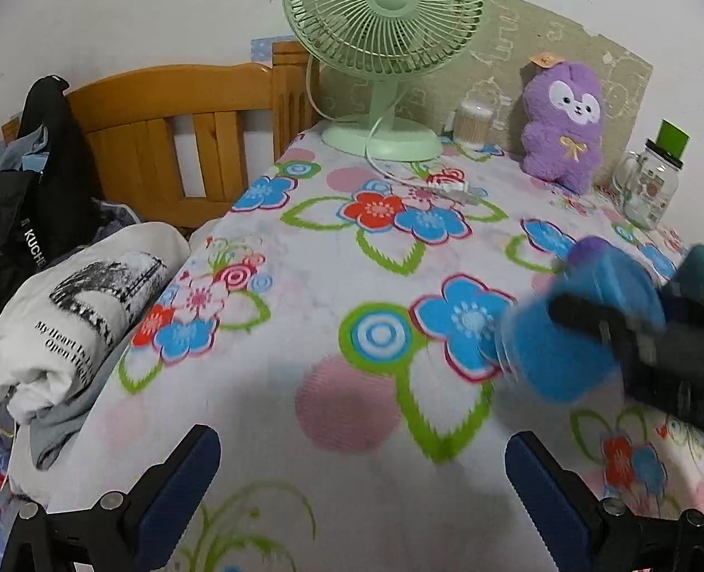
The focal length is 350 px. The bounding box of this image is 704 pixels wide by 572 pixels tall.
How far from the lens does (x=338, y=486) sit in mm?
141

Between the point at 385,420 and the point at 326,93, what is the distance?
0.546m

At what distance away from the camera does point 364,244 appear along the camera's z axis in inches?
11.02

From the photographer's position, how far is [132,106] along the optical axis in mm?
522

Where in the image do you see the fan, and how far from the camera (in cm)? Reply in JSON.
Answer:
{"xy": [383, 46], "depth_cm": 29.9}

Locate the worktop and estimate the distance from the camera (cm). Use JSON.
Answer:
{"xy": [301, 286], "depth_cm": 23.8}

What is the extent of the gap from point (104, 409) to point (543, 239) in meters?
0.401

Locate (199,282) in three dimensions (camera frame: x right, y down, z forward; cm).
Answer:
(-11.1, -0.5, 23.5)

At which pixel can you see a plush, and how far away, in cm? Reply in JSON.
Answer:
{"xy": [566, 124], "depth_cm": 39.3}

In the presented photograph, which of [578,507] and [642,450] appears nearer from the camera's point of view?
[578,507]

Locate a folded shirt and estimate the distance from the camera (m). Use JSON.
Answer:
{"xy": [71, 320], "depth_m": 0.280}

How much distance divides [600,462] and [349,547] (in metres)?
0.155

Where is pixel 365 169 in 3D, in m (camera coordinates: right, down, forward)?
(0.015, -0.139, 0.394)

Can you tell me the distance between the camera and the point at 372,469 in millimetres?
148

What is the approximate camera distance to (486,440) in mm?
161

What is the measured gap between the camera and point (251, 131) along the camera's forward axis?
1.911ft

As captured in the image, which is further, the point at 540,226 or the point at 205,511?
the point at 540,226

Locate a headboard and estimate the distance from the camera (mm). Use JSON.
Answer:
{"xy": [154, 154], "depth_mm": 606}

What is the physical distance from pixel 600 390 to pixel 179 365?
10.92 inches

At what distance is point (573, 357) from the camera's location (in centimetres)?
14.7

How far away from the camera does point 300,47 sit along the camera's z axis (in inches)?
17.33

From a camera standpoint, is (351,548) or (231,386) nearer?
(351,548)

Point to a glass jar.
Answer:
(650, 186)
